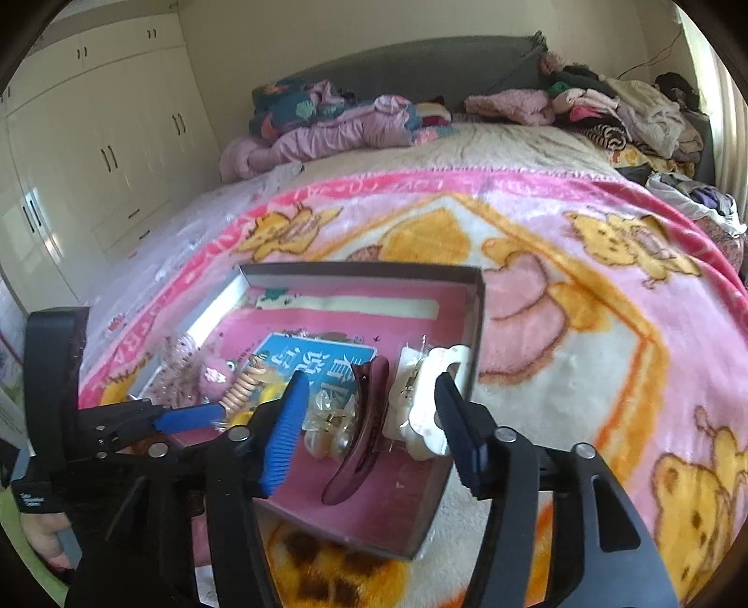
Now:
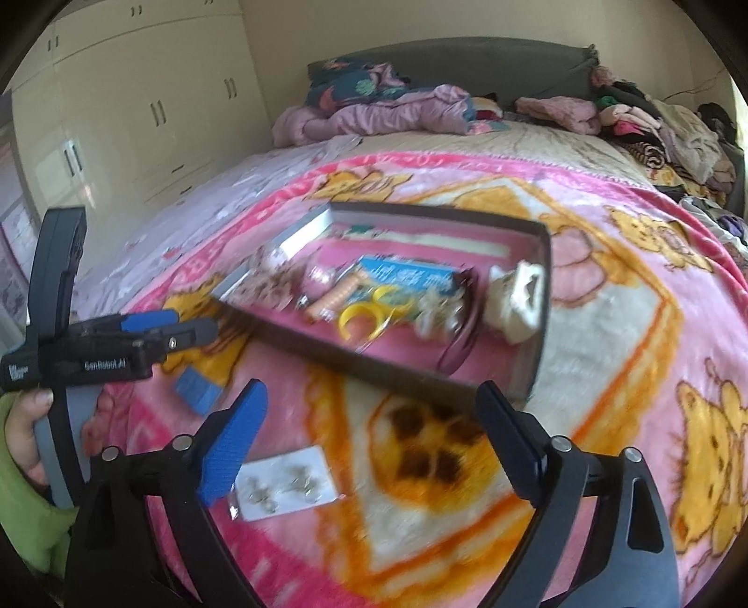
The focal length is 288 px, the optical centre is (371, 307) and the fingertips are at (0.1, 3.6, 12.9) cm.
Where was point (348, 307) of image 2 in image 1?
[238, 417]
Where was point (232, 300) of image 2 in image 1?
[146, 402]
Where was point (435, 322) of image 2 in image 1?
[324, 439]
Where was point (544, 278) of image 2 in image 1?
[467, 364]
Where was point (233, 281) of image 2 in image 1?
[148, 377]
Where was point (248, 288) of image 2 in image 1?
[159, 387]
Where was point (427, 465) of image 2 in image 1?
[326, 591]
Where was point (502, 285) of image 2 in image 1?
[406, 387]
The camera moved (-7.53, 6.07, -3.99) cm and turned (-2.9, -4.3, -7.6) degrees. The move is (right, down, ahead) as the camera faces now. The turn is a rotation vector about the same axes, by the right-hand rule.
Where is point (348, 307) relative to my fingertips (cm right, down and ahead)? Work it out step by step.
Same point in image 1: (238, 417)
Lens distortion: too large to triangulate
Depth ≈ 24.3 cm
Right of the camera = (x - centre x) * depth / focal length = (348 - 371) * 24.3 / 288 = -1.9 cm
Down from the camera = (y - centre y) * depth / focal length = (307 - 307) * 24.3 / 288 = 0.0 cm
Offset = (right, down, depth) - fingertips = (-1.9, 0.0, 24.3) - (0.1, 3.6, 12.9) = (-2.0, -3.6, 11.4) cm
Between the fingers? no
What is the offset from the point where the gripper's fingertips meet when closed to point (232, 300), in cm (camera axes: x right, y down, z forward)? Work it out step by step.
Same point in image 1: (146, 402)
Lens distortion: too large to triangulate
Depth ≈ 27.6 cm
Right of the camera ≈ -14.6 cm
Down from the camera ≈ -0.7 cm
Offset = (right, down, depth) - fingertips = (-14.6, -0.7, 27.6) - (0.1, 3.6, 12.9) = (-14.7, -4.3, 14.7) cm
Between the fingers? no
